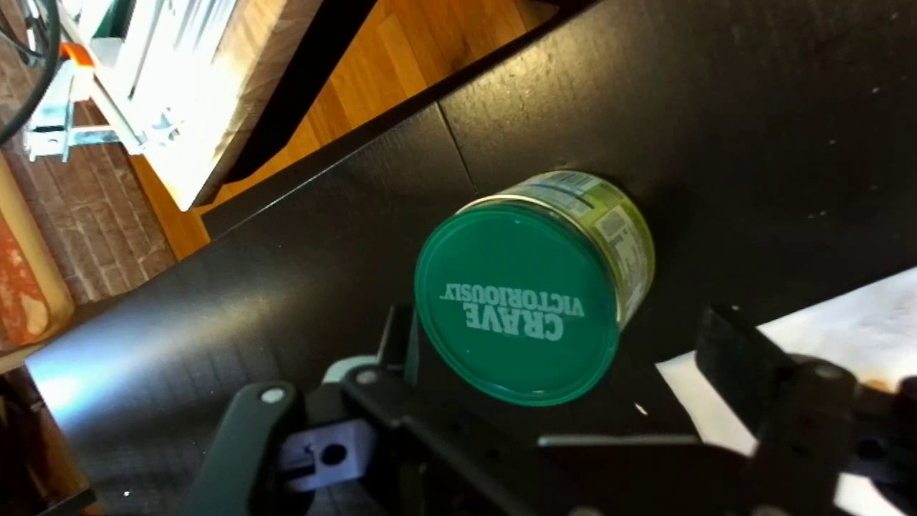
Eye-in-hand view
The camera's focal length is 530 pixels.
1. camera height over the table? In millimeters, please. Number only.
245
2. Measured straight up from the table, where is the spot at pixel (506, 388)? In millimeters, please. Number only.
73
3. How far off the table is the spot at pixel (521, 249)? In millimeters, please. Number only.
73
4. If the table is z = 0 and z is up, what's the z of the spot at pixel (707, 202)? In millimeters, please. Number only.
0
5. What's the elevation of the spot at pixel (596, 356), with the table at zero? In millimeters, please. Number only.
71
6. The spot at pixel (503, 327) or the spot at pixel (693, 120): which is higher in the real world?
spot at pixel (503, 327)
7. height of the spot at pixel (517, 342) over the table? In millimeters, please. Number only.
72
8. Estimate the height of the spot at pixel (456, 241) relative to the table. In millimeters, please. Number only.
73
